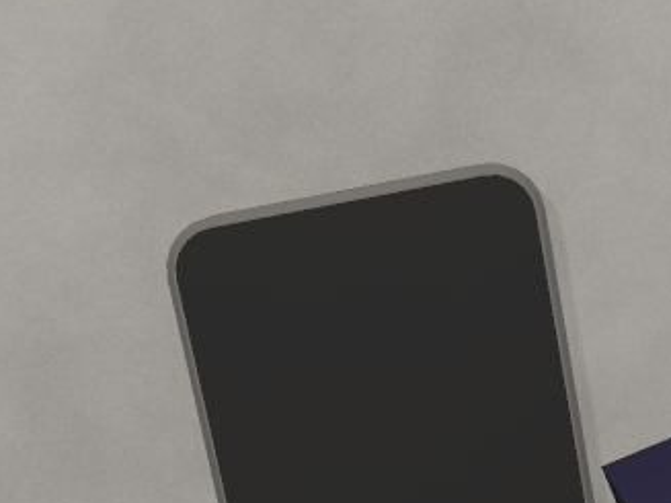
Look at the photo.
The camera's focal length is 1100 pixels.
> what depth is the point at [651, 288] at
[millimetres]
208 millimetres
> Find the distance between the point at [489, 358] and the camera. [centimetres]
20.2 centimetres
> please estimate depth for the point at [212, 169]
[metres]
0.210 metres
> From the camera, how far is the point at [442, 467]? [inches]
8.1 inches
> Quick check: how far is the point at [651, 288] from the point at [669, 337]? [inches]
0.4 inches
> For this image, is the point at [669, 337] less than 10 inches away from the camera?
Yes
